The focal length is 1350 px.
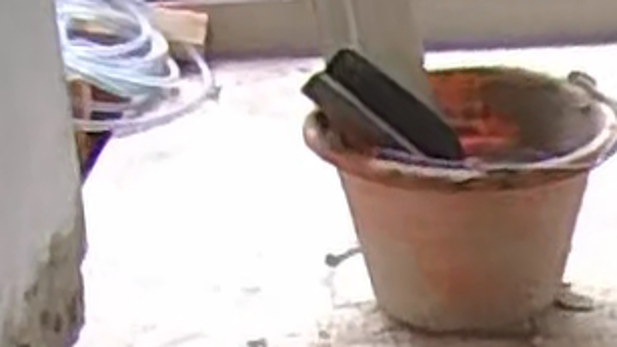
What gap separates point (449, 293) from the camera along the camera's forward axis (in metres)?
1.010

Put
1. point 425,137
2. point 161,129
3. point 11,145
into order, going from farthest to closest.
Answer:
point 161,129, point 425,137, point 11,145

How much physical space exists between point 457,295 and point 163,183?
0.493 m

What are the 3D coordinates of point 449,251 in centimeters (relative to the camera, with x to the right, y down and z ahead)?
(10.2, 5.6, 97.6)

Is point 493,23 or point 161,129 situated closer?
point 161,129

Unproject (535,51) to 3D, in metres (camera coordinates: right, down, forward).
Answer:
(0.280, -0.150, 1.675)

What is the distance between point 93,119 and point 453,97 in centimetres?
49.4

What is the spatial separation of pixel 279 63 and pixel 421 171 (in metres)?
0.721

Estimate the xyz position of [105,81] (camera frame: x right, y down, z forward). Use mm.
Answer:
(-221, -100, 1476)

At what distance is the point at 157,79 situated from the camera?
4.957ft

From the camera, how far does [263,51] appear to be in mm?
1647

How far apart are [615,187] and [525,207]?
0.426 metres

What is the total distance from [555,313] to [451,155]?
0.169 m

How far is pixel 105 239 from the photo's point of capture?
1352 millimetres

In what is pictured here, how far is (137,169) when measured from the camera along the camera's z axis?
142.8cm

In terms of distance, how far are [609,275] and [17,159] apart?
0.850 meters

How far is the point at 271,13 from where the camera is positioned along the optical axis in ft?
5.345

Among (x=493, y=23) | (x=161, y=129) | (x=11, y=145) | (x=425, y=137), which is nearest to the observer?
(x=11, y=145)

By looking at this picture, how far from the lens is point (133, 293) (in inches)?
51.84

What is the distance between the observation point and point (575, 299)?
105.8cm

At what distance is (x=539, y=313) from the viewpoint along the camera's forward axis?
3.454 ft
